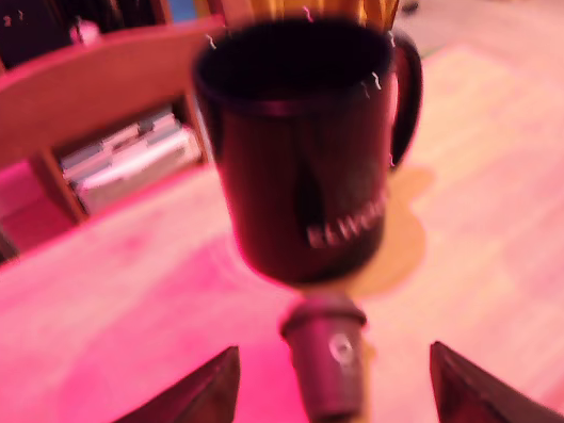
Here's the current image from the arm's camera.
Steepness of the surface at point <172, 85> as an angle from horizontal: 81 deg
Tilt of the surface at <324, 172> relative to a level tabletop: 90 deg
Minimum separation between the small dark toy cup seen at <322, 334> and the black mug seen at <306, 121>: 37 mm
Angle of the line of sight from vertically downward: 48 deg
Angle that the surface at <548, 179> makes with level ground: 0 deg
